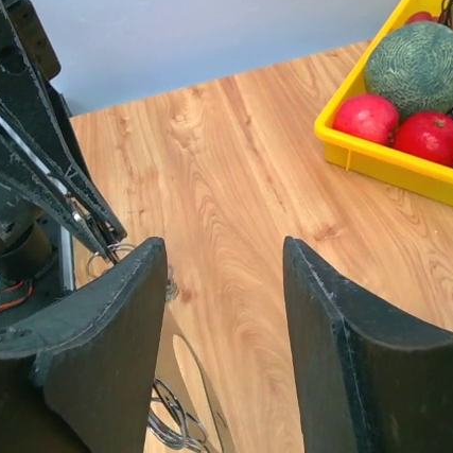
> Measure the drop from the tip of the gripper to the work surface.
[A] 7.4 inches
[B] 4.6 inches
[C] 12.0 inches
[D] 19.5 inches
C
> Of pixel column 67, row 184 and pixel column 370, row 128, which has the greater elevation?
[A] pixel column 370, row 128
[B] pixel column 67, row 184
B
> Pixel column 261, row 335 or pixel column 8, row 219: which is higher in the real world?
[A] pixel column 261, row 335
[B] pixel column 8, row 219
B
